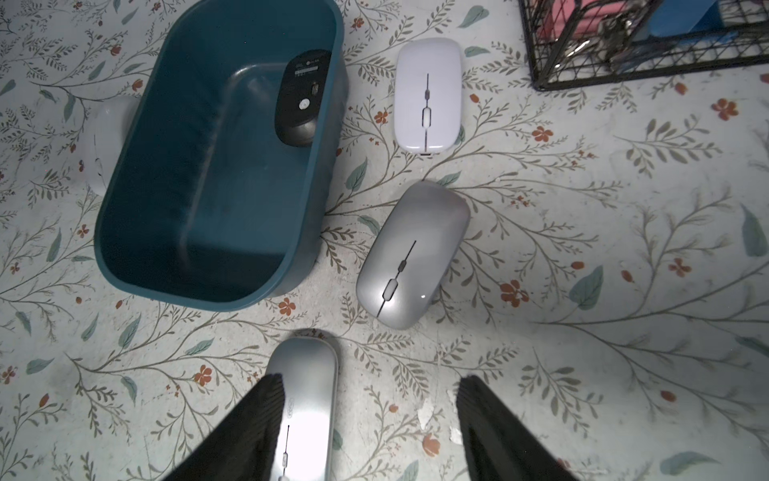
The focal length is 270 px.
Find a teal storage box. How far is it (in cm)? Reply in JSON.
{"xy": [206, 236], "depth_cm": 25.4}
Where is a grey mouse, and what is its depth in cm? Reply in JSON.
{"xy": [420, 236], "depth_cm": 19.8}
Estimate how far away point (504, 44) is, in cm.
25.2
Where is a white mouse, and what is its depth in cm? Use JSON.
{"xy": [428, 69], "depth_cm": 23.2}
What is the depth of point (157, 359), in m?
0.238
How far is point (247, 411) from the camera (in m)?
0.074
